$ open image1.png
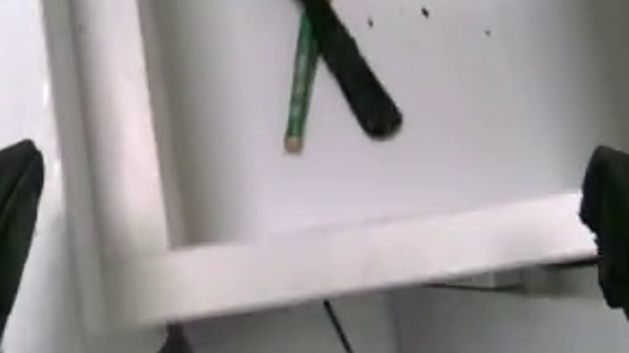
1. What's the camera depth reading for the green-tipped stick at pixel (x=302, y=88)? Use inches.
13.1 inches
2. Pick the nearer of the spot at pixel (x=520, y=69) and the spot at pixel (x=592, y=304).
the spot at pixel (x=592, y=304)
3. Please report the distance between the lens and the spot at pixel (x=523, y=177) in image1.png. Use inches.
13.2 inches
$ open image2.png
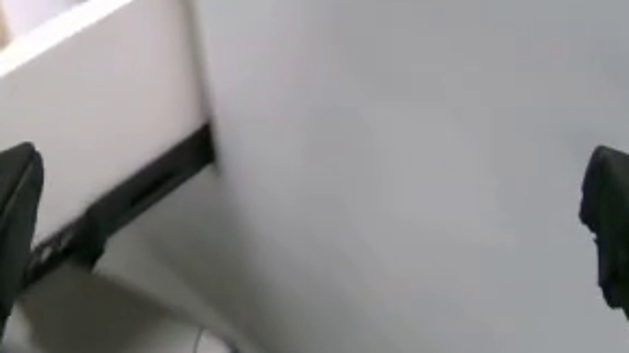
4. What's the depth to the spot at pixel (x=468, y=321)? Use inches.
14.7 inches
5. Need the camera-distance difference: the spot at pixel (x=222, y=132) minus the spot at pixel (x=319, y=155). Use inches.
3.2 inches
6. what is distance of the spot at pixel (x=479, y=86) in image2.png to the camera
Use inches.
10.5 inches
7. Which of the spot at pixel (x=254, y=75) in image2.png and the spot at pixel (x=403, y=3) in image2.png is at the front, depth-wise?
the spot at pixel (x=403, y=3) in image2.png
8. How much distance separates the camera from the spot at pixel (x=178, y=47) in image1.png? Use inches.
13.0 inches
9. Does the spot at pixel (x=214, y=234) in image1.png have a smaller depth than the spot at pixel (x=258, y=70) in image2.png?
yes
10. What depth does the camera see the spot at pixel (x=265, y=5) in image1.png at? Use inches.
13.4 inches
